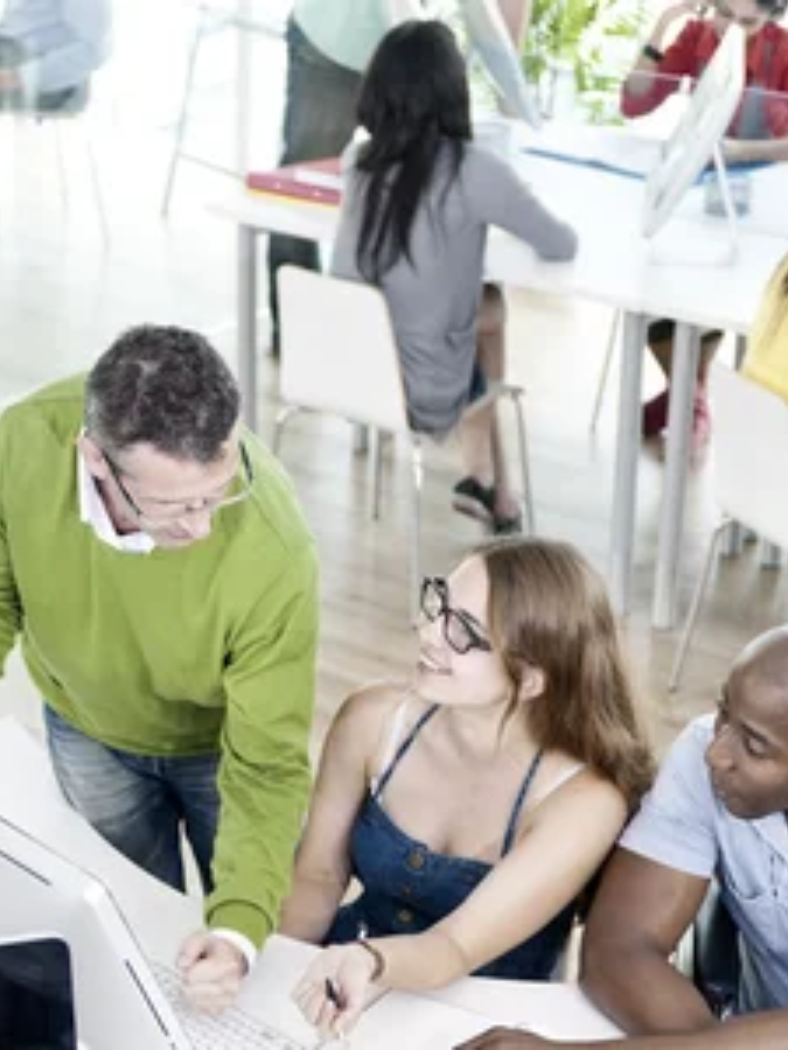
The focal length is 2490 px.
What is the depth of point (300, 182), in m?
5.96
